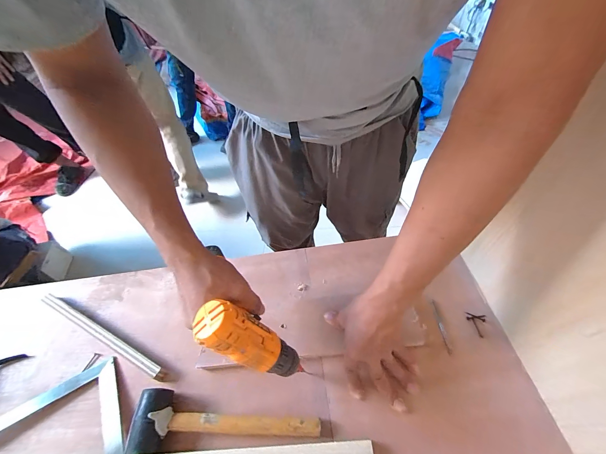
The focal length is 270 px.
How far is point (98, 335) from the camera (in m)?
0.501
